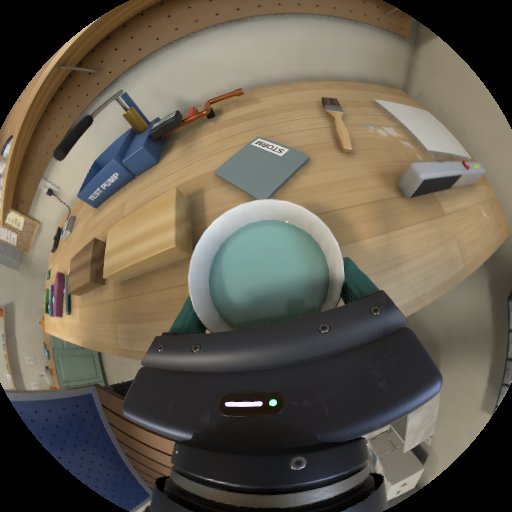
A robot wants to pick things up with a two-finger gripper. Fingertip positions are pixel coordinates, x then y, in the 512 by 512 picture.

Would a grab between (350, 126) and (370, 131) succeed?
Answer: No

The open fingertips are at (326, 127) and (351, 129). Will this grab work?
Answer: Yes

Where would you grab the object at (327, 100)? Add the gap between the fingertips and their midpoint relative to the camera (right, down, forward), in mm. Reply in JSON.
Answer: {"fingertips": [[318, 119], [354, 123]], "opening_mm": 68, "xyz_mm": [148, -246, 222]}

